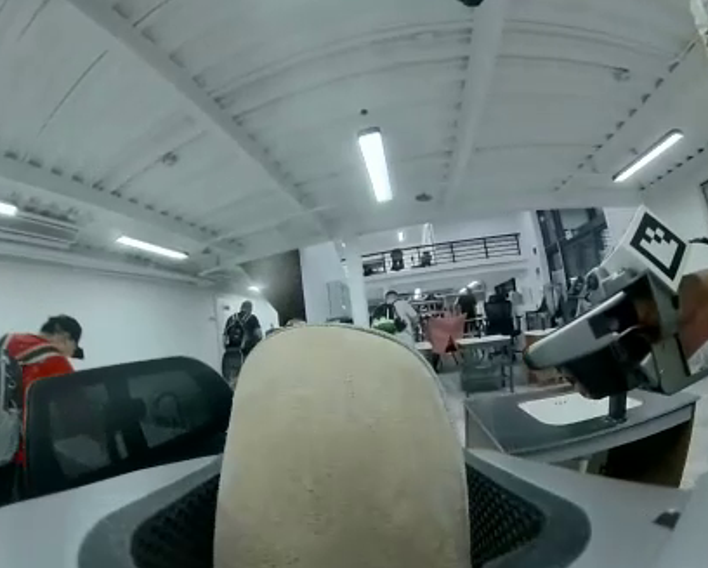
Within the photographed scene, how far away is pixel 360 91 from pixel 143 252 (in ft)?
13.123

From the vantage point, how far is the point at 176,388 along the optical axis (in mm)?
359

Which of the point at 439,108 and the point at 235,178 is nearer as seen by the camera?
the point at 439,108

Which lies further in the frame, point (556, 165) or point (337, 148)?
point (556, 165)

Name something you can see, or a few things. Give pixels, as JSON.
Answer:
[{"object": "case", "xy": [344, 537]}]

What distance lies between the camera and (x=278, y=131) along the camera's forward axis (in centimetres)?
216.7

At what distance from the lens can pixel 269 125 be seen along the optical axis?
2087 mm

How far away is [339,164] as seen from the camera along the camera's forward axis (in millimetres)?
2808

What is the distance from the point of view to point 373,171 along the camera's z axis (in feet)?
8.083

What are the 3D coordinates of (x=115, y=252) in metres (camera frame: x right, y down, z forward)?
(-3.774, -0.636, 3.303)

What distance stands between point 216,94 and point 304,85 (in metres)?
0.652

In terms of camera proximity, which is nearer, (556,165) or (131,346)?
(556,165)

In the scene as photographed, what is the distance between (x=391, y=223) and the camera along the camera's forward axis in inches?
162.90

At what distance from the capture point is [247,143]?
2.088 m

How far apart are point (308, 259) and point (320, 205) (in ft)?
4.138

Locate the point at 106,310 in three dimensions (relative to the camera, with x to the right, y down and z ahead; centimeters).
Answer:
(-379.3, 26.5, 307.4)

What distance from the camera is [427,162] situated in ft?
9.613

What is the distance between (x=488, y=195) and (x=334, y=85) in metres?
2.990
